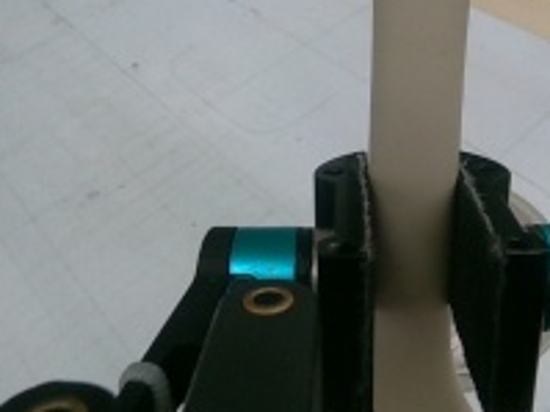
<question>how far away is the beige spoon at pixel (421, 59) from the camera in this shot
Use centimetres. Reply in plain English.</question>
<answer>In this image, the depth of the beige spoon at pixel (421, 59) is roughly 8.8cm.</answer>
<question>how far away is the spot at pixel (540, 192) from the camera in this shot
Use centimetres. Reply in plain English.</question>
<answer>In this image, the depth of the spot at pixel (540, 192) is roughly 36.5cm.</answer>
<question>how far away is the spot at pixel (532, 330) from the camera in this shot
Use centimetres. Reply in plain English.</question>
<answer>In this image, the depth of the spot at pixel (532, 330) is roughly 7.5cm.</answer>
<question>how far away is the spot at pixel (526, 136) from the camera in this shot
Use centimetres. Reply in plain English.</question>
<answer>In this image, the depth of the spot at pixel (526, 136) is roughly 39.7cm.</answer>
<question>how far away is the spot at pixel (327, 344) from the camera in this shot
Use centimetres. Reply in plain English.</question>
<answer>In this image, the depth of the spot at pixel (327, 344) is roughly 7.8cm.</answer>
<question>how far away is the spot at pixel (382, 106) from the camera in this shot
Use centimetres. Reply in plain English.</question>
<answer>In this image, the depth of the spot at pixel (382, 106) is roughly 9.2cm.</answer>
